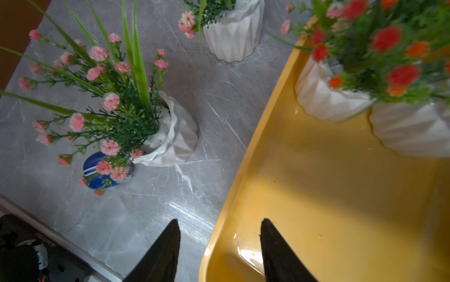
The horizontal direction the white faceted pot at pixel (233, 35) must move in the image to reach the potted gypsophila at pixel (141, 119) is left.
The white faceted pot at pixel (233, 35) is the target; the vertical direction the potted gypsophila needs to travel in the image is up.
